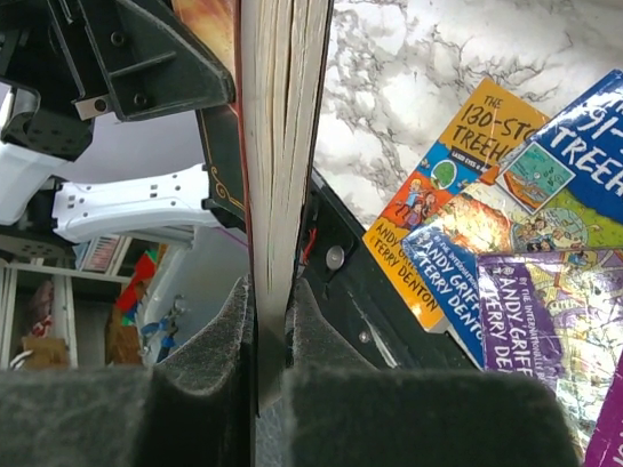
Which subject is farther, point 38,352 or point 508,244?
point 38,352

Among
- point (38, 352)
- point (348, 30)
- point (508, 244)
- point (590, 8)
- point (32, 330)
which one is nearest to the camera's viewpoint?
point (508, 244)

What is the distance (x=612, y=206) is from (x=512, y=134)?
10.7cm

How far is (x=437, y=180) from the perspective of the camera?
425 mm

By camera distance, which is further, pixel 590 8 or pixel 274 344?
pixel 590 8

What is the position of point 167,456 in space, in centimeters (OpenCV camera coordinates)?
(-1.4, 2.2, 4.3)

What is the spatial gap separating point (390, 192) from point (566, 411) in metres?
0.47

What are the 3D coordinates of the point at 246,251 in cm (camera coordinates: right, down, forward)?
(-10.3, 2.9, 70.4)

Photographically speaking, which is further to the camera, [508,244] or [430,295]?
[430,295]

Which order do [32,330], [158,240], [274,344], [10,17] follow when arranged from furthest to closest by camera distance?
[32,330] > [158,240] > [10,17] > [274,344]

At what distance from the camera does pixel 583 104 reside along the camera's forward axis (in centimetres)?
30.4

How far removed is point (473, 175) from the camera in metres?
0.40

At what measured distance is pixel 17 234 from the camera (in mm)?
484

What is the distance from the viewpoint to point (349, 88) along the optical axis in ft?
1.93

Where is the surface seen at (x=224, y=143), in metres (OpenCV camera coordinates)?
(-0.041, -0.043, 0.210)

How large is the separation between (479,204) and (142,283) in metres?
2.35

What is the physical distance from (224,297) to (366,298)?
0.31m

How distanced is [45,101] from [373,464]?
13.55 inches

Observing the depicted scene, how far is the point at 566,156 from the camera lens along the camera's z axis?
310 millimetres

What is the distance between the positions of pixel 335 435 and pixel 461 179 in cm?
39.9

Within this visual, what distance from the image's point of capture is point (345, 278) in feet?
1.72

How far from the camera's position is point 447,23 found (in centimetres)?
47.8

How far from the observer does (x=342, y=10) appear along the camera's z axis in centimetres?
63.0
